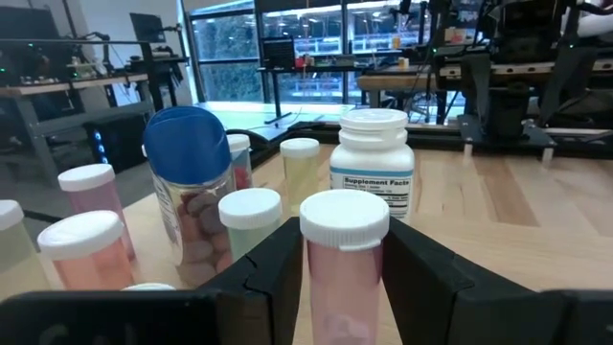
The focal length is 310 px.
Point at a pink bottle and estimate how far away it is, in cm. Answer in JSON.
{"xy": [342, 259], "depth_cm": 8.6}
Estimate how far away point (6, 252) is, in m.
0.138
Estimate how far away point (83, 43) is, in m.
2.836
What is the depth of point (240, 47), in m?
4.221
